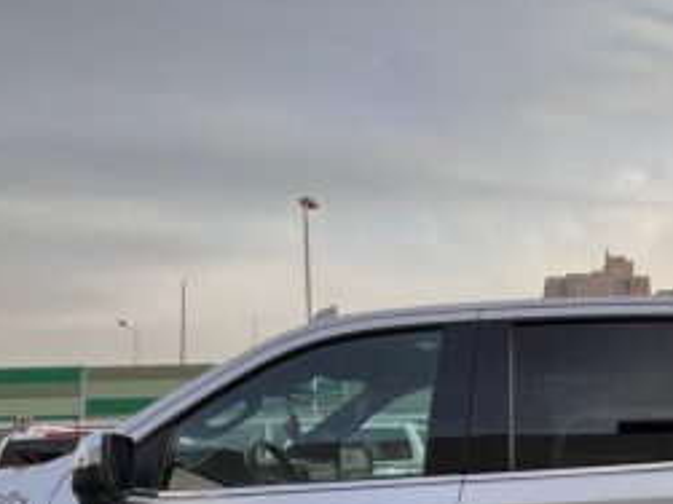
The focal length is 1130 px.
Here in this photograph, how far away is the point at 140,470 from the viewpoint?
372 cm

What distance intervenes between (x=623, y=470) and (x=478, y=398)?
54 centimetres

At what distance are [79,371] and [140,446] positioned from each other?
34.1 metres

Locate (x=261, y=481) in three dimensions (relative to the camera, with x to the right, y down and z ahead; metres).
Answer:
(-0.23, 0.73, 3.67)

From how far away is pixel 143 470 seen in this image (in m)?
3.72

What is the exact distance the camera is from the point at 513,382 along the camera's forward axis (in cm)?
363

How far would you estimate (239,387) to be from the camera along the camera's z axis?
3.82 metres

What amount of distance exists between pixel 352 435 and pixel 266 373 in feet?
1.17

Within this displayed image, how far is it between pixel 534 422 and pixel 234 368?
1.00 m

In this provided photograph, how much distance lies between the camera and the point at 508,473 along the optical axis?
3.44m

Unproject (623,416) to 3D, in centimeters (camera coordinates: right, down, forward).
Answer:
(90, 52, 346)

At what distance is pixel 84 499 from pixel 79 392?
3444 centimetres

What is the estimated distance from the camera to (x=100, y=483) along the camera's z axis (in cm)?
348

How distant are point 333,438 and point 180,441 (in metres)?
0.48

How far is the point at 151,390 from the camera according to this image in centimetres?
3578

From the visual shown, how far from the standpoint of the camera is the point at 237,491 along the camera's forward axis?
3611 millimetres

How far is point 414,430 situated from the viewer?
3.63 m

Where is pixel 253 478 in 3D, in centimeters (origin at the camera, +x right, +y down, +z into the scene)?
(-26, 72, 368)
